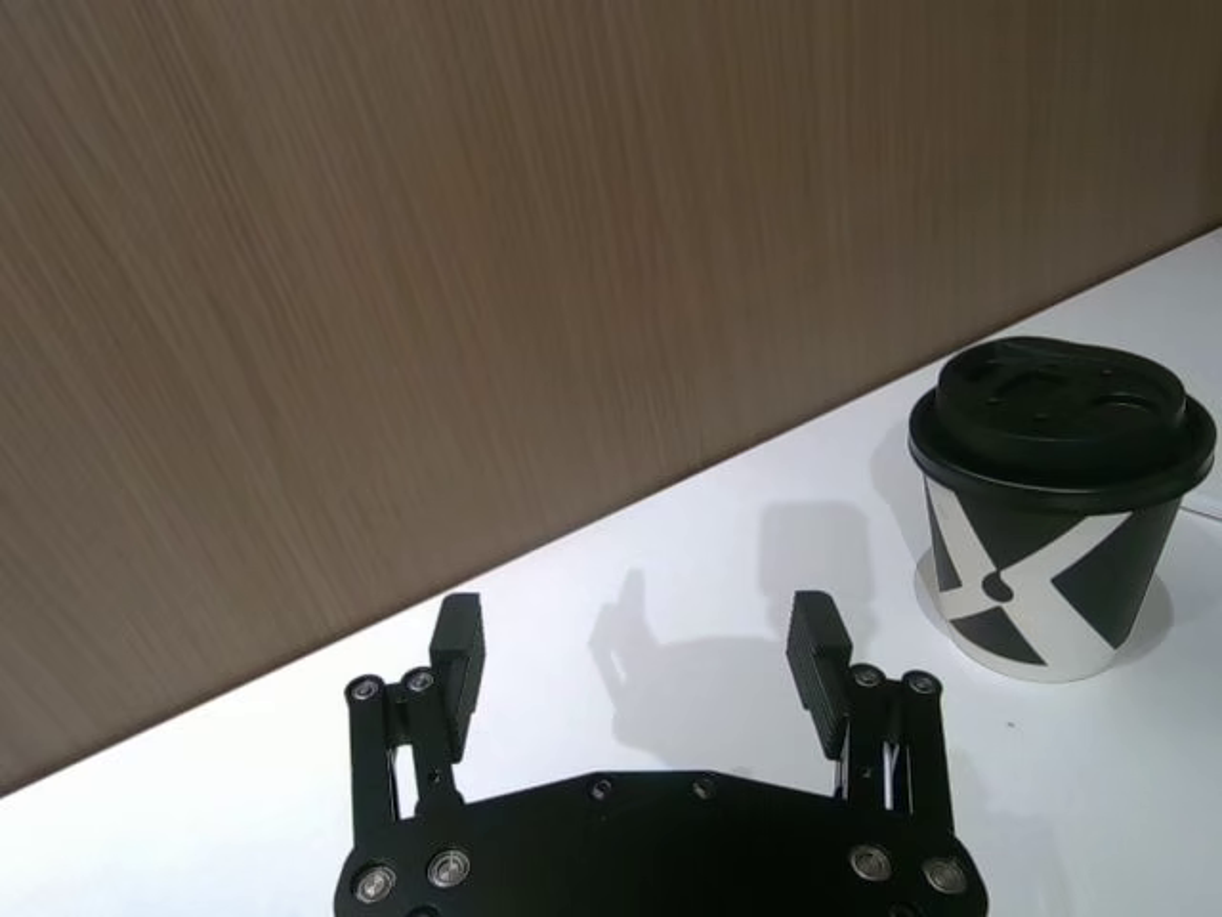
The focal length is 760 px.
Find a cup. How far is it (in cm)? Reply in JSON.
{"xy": [1058, 449], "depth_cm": 21.9}
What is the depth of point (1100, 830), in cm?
22.6
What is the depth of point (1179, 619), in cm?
28.5
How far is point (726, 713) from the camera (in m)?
0.298
